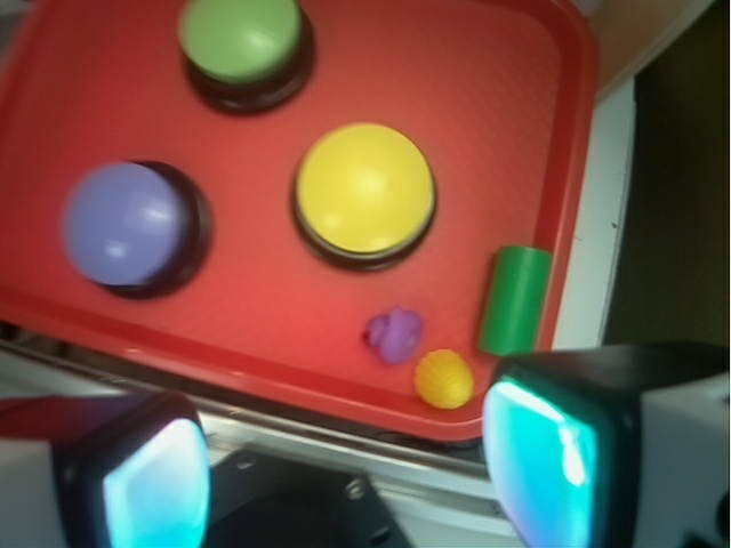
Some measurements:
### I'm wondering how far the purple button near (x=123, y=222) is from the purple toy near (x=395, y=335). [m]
The vector from the purple toy near (x=395, y=335) to the purple button near (x=123, y=222) has a length of 0.161m.

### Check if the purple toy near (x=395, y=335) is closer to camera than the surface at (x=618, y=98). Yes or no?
Yes

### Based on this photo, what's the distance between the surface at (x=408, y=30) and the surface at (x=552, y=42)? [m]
The Euclidean distance from the surface at (x=408, y=30) to the surface at (x=552, y=42) measures 0.100m.

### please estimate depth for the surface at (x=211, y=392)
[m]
The surface at (x=211, y=392) is at a depth of 0.222m.

